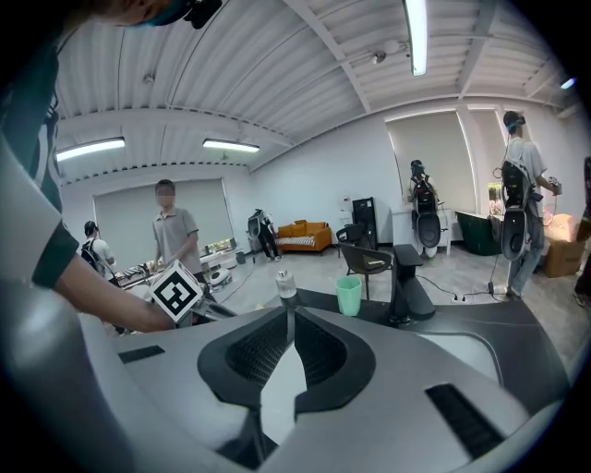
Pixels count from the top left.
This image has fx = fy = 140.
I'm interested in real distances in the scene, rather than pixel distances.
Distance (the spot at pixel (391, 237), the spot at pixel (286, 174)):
2.90 meters.
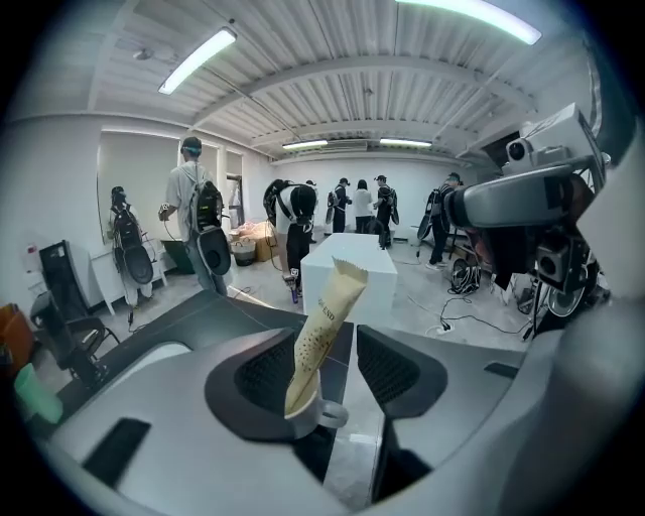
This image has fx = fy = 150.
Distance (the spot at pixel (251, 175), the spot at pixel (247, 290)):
3.61 meters.
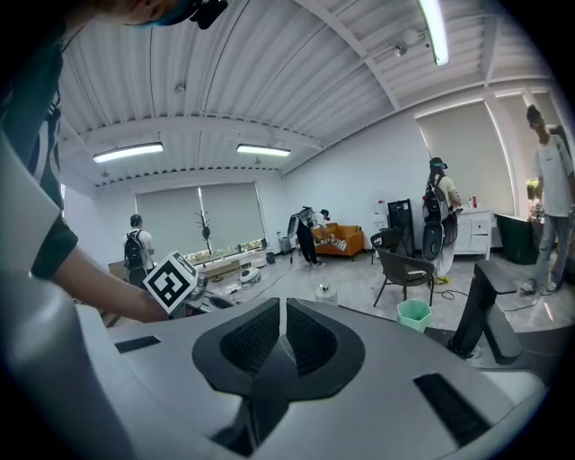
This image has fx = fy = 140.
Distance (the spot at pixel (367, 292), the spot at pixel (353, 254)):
1.27 meters.
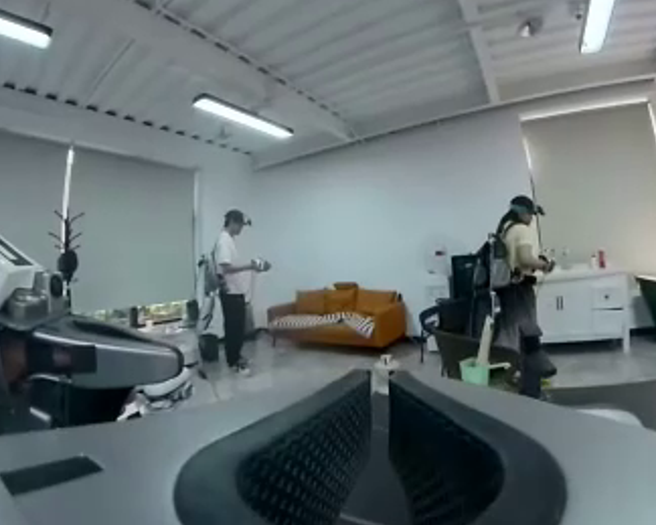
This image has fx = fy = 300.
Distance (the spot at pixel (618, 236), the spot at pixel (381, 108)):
3.05 meters.
